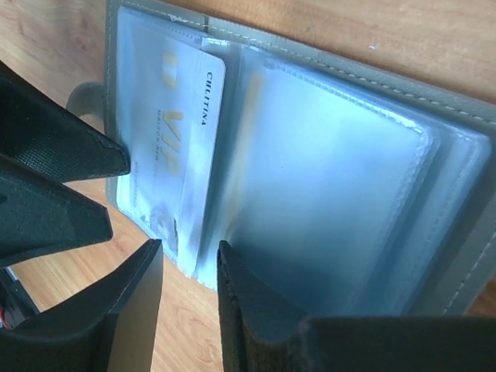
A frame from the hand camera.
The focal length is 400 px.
Cropping away the half of the image with the pale credit card @ (169, 74), which half would be kept, left or right?
A. left B. right
B.
Should someone behind the camera, looking the same way, grab the card holder @ (493, 162) with their right or left hand to avoid reaching across their body?
A. right B. left
A.
